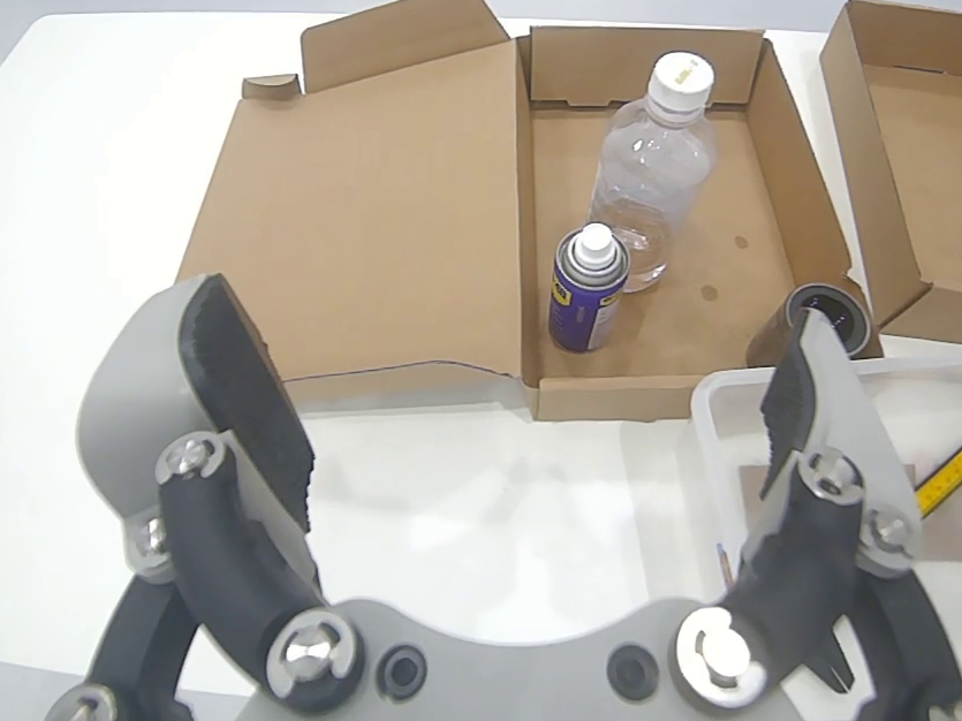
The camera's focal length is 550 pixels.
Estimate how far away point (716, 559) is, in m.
0.329
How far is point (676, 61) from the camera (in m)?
0.276
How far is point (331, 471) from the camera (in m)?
0.355
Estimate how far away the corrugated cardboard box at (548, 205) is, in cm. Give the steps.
Actual span ≈ 49.8 cm
Opposite edges: (212, 181), (838, 226)
Apparent span = sqrt((838 - 212)^2 + (226 - 181)^2) = 628 px
Distance = focal length * actual span / apparent span = 550 * 49.8 / 628 = 43.6 cm
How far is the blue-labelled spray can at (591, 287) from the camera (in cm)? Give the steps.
Actual span ≈ 4.1 cm
Opposite edges: (552, 282), (621, 291)
Apparent span = sqrt((621 - 552)^2 + (291 - 282)^2) = 70 px
Distance = focal length * actual span / apparent span = 550 * 4.1 / 70 = 32.2 cm
